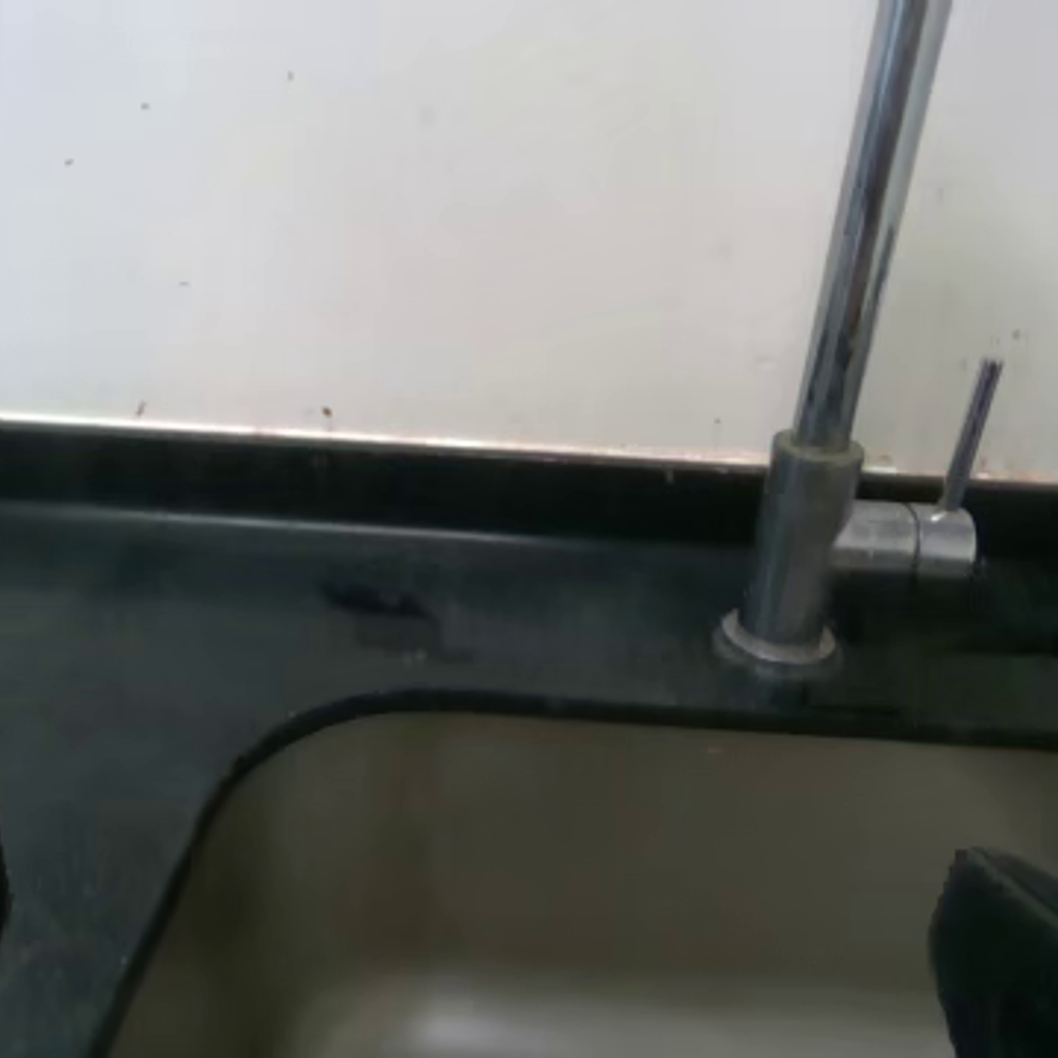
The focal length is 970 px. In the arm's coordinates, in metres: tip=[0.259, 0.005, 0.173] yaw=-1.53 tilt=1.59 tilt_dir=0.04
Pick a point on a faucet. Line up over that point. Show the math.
Faucet: pixel (844, 351)
Where the gripper would land: below the image
Gap right in the image ≈ 0.142 m
Gap up in the image ≈ 0.296 m
Image right, in the arm's axes = (cos(yaw), sin(yaw)) = (cos(-1.53), sin(-1.53)) = (0.041, -0.999)
Image up, in the arm's axes = (-sin(yaw), cos(yaw)) = (0.999, 0.041)
Move = gap right × image right + gap up × image up = 0.142 × (0.041, -0.999) + 0.296 × (0.999, 0.041) = (0.302, -0.130) m
Goal = tip + move = (0.259, 0.005) + (0.302, -0.130) = (0.561, -0.125) m
Distance to move = √(0.302² + (-0.130)²) = 0.329 m
Lined up already (within 0.02 m)? 0.329 ≥ 0.02, so no
